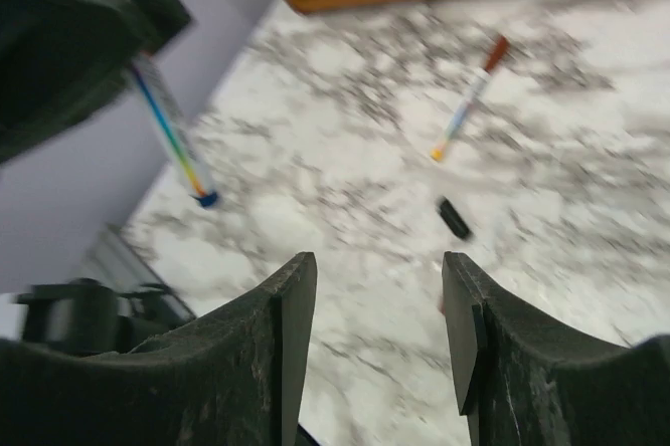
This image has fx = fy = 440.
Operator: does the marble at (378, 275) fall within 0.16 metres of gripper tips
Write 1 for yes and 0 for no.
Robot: 0
